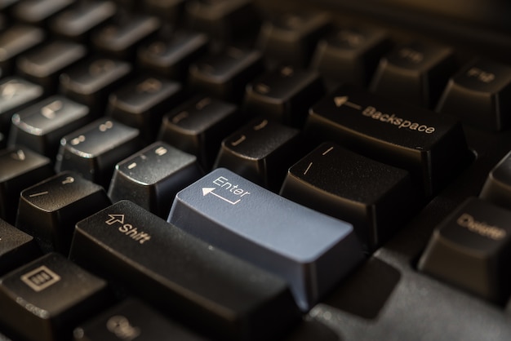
In this picture, how far from the camera is the keycap near (268, 232)? Tell me briefly. Answer: Estimated at 191 mm.
Tell me the distance between the keycap near (268, 232) and the arrow symbol on enter key near (211, 192). Tell me briefly. Answer: Approximately 18 mm.
